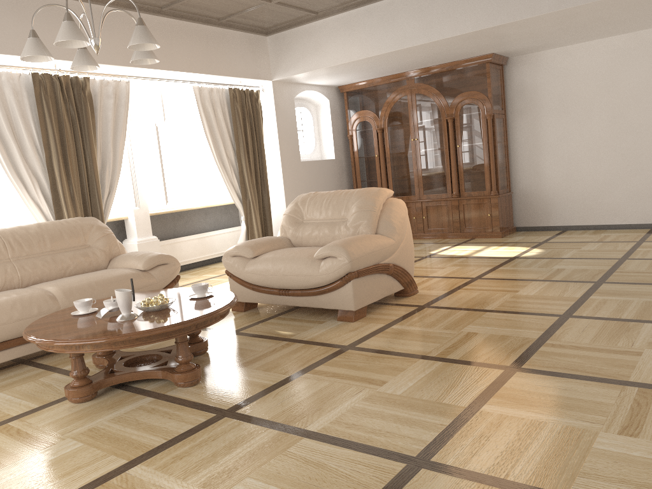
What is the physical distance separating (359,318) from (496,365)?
131 centimetres

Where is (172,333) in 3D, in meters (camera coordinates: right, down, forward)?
(-0.77, 0.45, 2.85)

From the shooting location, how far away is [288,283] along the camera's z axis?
166 inches

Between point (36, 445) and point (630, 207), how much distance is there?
6.74m

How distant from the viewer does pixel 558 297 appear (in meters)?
4.06

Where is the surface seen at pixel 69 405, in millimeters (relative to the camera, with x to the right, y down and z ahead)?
(-1327, 836, 2924)

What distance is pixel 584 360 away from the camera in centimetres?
281

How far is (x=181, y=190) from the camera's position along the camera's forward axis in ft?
24.3

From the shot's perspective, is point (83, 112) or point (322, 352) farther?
point (83, 112)

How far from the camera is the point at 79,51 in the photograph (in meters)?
3.28

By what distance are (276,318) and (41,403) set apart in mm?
1756

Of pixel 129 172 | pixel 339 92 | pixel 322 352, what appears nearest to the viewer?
pixel 322 352

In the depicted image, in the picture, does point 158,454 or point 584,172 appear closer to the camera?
point 158,454

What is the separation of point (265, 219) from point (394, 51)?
8.58ft

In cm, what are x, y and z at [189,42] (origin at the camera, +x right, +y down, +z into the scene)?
(-151, -223, 623)

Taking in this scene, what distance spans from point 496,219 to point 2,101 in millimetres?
5583

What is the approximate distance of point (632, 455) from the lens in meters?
1.92

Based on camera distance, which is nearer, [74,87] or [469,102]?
[74,87]

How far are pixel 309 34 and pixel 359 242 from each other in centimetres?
378

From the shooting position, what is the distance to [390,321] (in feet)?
12.8

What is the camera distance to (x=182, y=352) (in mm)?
3017

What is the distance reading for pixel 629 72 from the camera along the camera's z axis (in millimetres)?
6628

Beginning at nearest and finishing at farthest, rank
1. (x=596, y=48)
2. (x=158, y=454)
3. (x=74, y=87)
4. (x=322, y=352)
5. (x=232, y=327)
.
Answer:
(x=158, y=454) → (x=322, y=352) → (x=232, y=327) → (x=74, y=87) → (x=596, y=48)
